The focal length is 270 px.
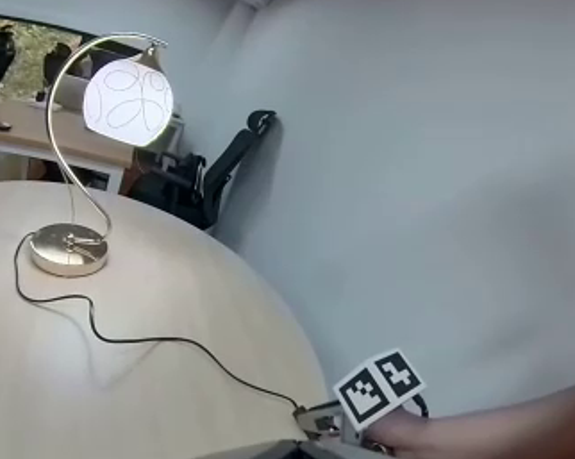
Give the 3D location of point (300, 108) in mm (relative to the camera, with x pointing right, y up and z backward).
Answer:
(73, 684, -1545)

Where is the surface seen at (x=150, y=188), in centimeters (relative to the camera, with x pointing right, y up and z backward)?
(-82.2, 28.2, -160.1)

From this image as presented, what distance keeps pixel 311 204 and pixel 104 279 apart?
36.55 inches

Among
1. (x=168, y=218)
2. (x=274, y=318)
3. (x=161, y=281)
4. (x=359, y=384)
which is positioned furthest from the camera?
(x=168, y=218)

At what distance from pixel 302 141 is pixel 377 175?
0.56 m

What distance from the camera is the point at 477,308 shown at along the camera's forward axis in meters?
0.59

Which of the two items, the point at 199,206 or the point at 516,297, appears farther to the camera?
the point at 199,206

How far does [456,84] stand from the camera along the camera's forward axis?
2.782ft

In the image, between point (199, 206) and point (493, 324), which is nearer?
point (493, 324)

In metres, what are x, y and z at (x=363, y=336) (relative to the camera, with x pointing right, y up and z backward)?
(0.255, -0.343, -0.819)

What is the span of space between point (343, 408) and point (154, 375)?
0.27 meters

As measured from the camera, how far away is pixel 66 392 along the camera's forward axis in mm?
230

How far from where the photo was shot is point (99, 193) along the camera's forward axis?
0.71m

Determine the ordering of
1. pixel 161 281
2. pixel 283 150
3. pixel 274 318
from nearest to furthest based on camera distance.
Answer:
1. pixel 161 281
2. pixel 274 318
3. pixel 283 150

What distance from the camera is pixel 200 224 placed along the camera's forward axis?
169.4 centimetres

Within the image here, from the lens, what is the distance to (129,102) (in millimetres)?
341

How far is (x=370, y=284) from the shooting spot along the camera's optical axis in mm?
869

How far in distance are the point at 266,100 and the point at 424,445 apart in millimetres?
2052

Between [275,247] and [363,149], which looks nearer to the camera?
[363,149]

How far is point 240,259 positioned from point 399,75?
972 mm

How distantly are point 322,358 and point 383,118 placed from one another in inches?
37.62

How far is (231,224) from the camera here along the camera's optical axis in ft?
5.88

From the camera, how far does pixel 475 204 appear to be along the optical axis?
69.3 centimetres
